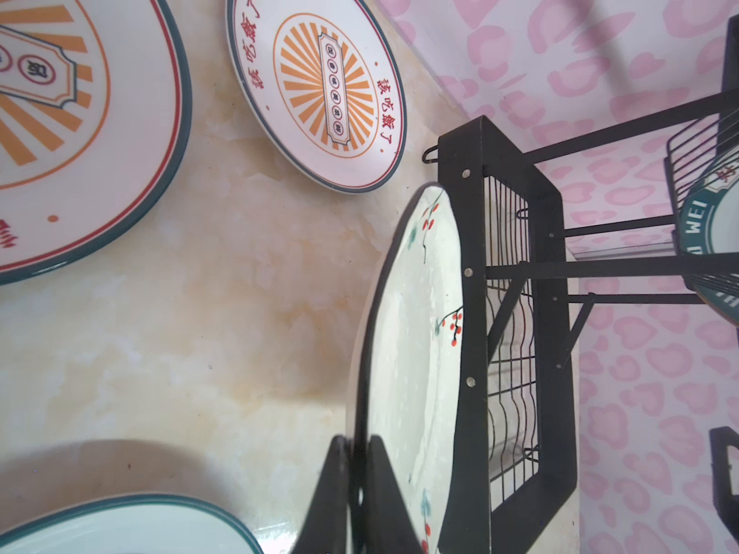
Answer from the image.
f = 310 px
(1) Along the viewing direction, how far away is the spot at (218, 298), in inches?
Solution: 8
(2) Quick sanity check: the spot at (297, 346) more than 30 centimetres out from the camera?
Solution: no
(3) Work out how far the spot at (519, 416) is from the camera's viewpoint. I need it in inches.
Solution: 19
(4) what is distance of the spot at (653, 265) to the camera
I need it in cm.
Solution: 22
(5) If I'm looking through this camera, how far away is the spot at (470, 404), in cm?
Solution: 29
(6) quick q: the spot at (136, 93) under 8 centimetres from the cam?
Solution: no
